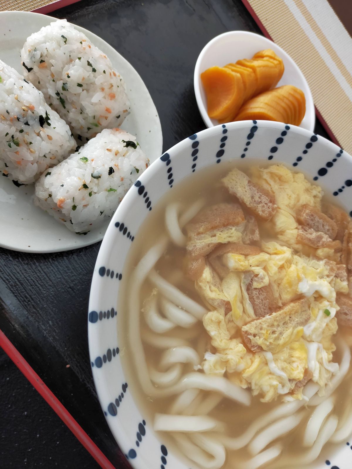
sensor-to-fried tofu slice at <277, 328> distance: 289 mm
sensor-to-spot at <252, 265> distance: 295 mm
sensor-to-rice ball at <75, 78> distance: 288 mm
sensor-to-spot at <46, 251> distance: 291 mm
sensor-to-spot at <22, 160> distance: 277 mm
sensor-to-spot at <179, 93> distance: 345 mm
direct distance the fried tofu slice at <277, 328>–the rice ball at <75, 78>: 189 mm
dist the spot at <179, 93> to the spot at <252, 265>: 135 mm
